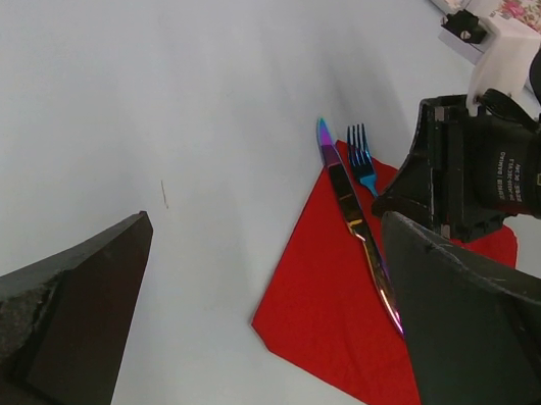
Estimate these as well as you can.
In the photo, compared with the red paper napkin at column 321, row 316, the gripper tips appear higher.
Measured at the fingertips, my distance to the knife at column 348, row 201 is 9 inches.
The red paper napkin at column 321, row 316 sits 8 inches from the gripper's fingertips.
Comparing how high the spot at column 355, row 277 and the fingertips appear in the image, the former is lower.
